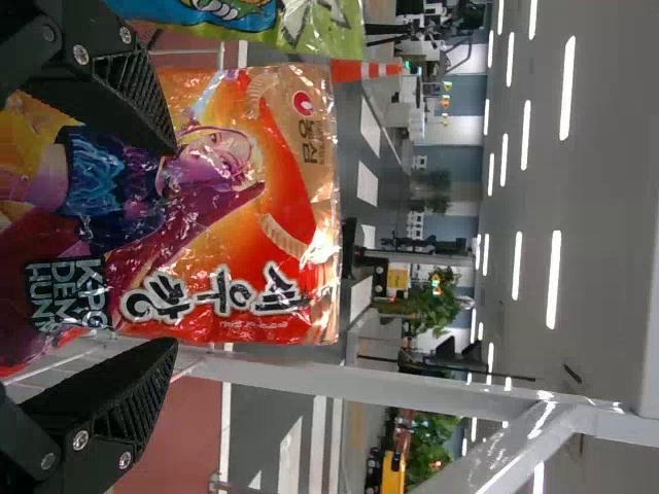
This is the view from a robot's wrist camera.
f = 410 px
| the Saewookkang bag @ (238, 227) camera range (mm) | 205 |
